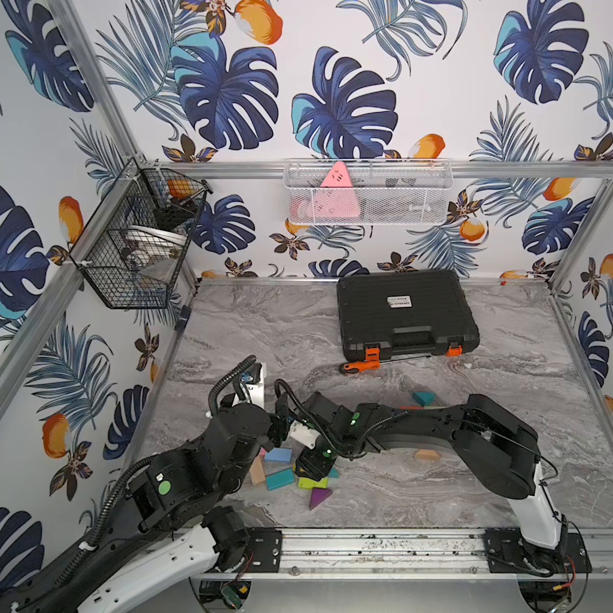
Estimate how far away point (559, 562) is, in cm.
65.5
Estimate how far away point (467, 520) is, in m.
0.804
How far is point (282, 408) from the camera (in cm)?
62.0
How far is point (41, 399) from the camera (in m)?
0.678
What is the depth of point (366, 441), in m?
0.647
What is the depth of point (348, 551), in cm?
77.2
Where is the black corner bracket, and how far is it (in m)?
(186, 310), 1.163 m
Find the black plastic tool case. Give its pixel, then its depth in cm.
(386, 313), 108.5 cm
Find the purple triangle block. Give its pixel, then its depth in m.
(318, 495), 0.816 m
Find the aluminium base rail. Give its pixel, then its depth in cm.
(307, 552), 77.1 cm
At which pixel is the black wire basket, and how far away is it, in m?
(129, 254), 0.849 m
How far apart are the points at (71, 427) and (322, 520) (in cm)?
53.1
